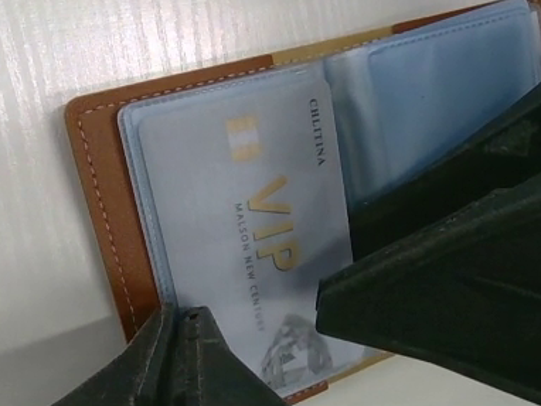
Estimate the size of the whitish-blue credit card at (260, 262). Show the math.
Real span ≈ 9.1 cm
Edges: (219, 85), (291, 392)
Span in pixels = √((291 − 219)² + (392 − 85)²) = 315 px
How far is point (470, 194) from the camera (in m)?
0.150
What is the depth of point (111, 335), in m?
0.150
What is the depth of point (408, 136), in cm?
16.3
